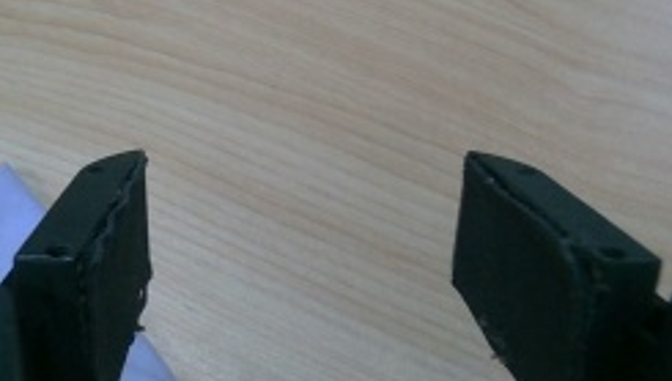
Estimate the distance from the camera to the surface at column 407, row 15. 258mm
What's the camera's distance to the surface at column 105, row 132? 205mm
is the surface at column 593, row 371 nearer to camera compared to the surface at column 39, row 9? Yep
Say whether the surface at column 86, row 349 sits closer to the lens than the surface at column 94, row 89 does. Yep
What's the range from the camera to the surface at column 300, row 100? 224mm
